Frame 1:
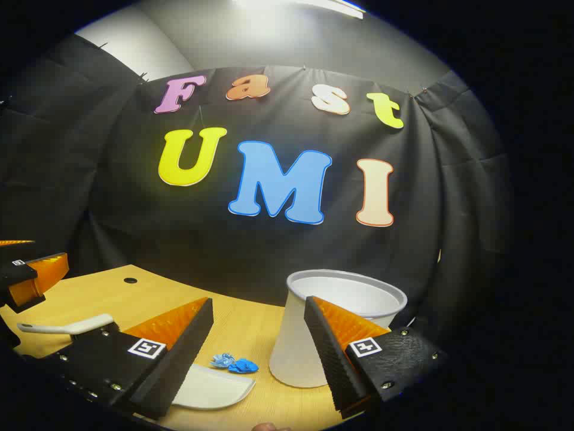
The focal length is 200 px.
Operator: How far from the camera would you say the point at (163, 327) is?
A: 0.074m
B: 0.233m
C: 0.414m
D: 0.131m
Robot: A
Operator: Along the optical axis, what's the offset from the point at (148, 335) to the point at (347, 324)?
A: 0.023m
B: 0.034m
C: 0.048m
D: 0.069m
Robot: B
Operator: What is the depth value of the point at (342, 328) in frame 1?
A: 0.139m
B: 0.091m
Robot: B
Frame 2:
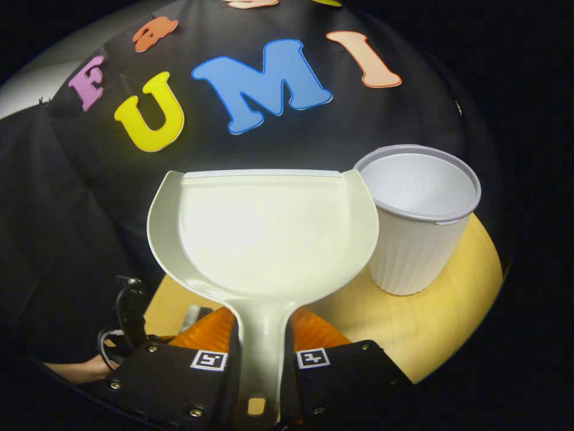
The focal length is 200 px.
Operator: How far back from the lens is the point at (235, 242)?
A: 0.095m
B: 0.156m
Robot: B
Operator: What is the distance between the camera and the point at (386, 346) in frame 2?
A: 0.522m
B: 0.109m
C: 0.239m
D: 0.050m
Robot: C
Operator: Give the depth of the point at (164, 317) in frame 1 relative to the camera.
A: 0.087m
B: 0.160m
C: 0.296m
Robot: A
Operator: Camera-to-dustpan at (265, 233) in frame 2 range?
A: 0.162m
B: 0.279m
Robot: A
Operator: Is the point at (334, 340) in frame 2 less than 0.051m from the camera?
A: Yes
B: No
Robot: B
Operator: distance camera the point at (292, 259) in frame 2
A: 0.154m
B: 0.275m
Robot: A
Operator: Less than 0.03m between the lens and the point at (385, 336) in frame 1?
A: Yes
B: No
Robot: B
